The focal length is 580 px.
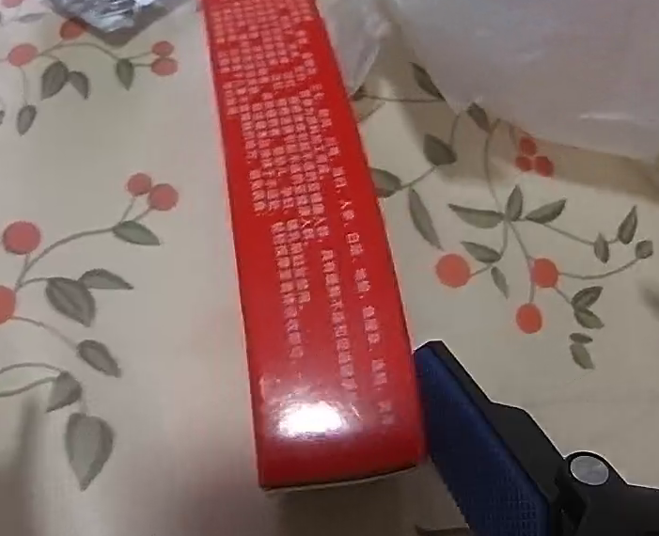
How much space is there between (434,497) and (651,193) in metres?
0.12

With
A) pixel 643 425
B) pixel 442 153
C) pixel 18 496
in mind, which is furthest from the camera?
pixel 442 153

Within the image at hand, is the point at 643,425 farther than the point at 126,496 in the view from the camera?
Yes

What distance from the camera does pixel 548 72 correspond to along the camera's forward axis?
0.15 metres

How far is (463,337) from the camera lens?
15.2cm

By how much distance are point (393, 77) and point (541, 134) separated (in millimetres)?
53

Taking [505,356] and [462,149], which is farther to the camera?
[462,149]

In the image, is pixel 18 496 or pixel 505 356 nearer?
pixel 18 496

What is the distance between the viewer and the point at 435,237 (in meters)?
0.16

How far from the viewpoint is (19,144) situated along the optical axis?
0.526ft

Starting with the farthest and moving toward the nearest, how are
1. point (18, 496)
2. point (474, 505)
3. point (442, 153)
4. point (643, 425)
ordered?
1. point (442, 153)
2. point (643, 425)
3. point (18, 496)
4. point (474, 505)

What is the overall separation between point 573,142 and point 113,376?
5.80 inches

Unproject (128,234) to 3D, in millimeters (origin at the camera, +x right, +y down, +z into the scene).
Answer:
(-55, -9, 152)

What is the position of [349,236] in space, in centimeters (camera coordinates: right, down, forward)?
(0.4, -0.6, 11.3)

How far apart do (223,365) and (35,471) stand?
0.180ft

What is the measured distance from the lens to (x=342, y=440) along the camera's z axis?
0.324 feet

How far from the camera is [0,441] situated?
125 millimetres

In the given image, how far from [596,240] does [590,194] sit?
1.6cm

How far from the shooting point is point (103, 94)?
0.560 feet

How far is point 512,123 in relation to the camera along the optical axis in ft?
0.54

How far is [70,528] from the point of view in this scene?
120 mm

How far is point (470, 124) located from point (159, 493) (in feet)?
0.46

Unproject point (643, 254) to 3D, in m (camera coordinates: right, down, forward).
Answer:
(0.103, -0.001, 0.168)
